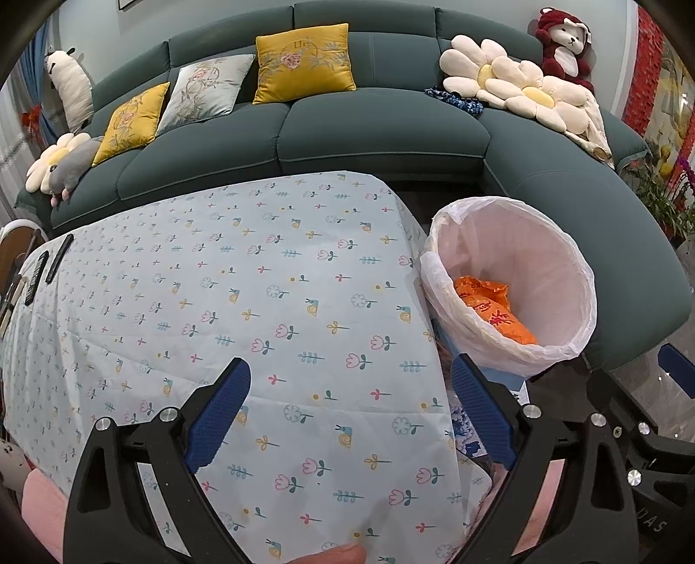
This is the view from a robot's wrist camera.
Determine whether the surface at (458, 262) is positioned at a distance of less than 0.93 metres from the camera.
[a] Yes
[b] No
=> a
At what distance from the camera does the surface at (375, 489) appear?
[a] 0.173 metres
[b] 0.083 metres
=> a
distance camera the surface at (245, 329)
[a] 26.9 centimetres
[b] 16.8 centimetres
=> a
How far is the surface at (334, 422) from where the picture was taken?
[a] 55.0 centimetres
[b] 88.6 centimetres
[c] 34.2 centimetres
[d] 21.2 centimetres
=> d
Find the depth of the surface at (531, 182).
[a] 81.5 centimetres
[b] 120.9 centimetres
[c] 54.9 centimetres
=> c
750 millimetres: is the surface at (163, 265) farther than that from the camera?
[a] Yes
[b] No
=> b
